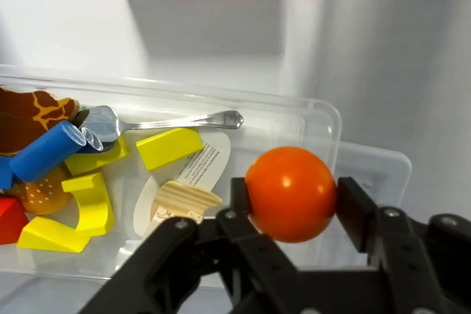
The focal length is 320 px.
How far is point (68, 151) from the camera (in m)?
0.289
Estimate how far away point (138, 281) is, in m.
0.089
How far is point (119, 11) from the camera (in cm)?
30.3
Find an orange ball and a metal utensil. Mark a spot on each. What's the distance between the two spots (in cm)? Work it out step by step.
Orange ball: at (290, 193), depth ≈ 14.9 cm
Metal utensil: at (181, 123), depth ≈ 32.1 cm
Difference across the image ≈ 9.6 cm
Depth difference = 32.1 − 14.9 = 17.2 cm
Total distance = √(difference across the image² + depth difference²) = √(9.6² + 17.2²) = 19.7 cm
